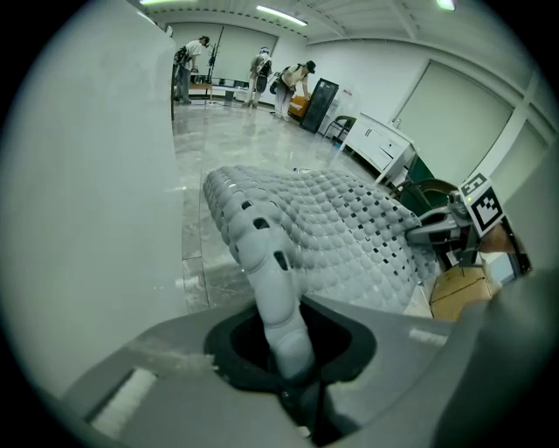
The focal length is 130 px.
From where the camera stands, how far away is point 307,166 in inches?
41.64

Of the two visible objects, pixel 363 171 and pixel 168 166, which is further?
pixel 363 171

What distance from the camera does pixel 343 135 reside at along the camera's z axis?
2.292m

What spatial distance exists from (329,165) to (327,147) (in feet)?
2.816

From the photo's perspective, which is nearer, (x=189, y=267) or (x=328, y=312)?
(x=328, y=312)

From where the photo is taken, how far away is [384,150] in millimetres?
1391

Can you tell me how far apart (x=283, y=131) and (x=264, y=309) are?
207.0 cm

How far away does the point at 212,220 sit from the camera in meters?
0.482

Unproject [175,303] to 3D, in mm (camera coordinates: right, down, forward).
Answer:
(-245, 176, 225)

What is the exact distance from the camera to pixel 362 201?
0.193 metres

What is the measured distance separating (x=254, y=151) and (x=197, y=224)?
77.5 centimetres

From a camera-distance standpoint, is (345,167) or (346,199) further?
(345,167)

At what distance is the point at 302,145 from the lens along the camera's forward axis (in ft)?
4.688

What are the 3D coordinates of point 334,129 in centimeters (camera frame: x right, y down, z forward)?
(106.1, -198.8, 220.8)

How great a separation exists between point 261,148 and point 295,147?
47.0 centimetres

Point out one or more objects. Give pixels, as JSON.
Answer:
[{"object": "bath mat", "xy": [349, 232]}]

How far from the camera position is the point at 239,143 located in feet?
3.179

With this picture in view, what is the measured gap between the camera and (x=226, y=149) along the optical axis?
33.86 inches
